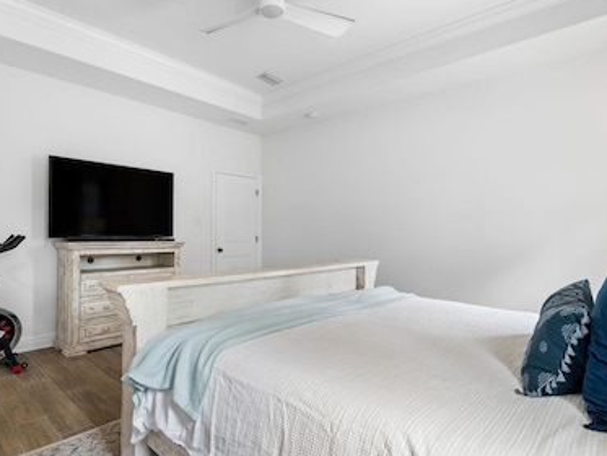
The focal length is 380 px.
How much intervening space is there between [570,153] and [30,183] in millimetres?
4608

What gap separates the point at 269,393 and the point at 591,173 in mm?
3242

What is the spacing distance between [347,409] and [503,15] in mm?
3191

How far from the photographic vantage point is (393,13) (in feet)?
9.91

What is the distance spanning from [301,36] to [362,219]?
2.05 meters

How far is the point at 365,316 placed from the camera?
2.09 meters

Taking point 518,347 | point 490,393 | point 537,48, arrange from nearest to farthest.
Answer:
point 490,393
point 518,347
point 537,48

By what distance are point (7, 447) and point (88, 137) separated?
2771 millimetres

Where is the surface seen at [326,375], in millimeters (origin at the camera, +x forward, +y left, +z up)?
(1213, -60, -470)

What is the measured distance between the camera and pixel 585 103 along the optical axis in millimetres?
3266

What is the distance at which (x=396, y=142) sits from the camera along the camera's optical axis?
421cm

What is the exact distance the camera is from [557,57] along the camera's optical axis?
332 cm

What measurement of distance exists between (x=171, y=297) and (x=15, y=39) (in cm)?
250

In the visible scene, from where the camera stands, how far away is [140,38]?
10.4ft

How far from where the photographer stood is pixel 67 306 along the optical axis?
3.10m

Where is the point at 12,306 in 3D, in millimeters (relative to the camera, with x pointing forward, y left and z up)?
(3075, 2609, -704)

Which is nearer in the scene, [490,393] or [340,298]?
[490,393]

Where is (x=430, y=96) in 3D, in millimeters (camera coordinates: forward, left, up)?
(4005, -1234, 1320)

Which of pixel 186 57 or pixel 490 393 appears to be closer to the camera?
pixel 490 393

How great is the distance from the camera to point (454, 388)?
1.20 metres

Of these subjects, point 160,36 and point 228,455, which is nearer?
point 228,455

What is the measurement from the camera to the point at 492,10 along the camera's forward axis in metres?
3.03

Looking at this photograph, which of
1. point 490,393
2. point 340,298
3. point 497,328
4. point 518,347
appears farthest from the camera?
point 340,298
